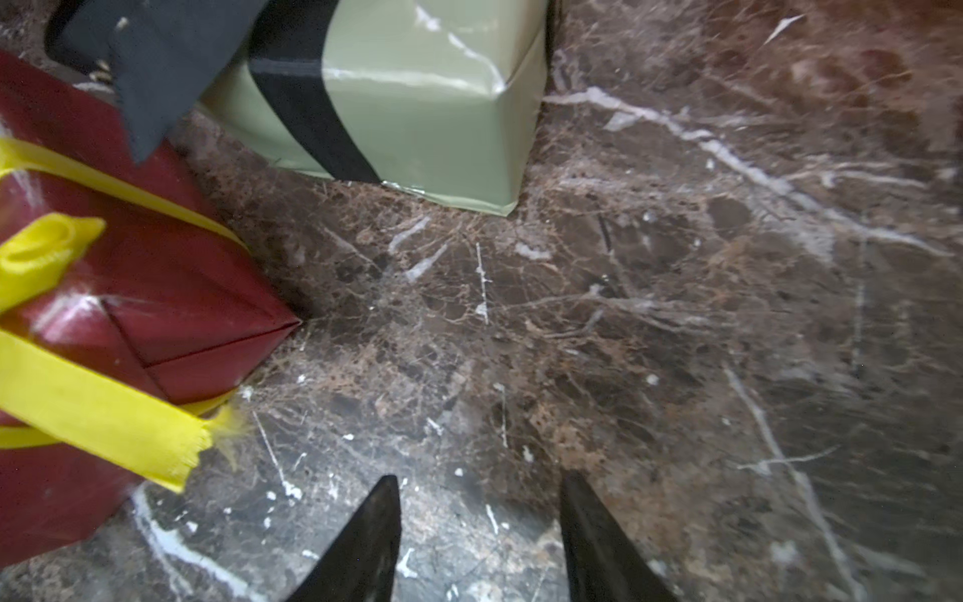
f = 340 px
Question: To find the yellow ribbon at pixel <138, 429> in a copy of this photo flipped top-to-bottom, should you look on the left or right?
Answer: left

Question: In a 1x2 grid whose cells are indexed by increasing x, which cell contains the yellow ribbon at pixel <138, 429>, column 1 or column 0?
Answer: column 0

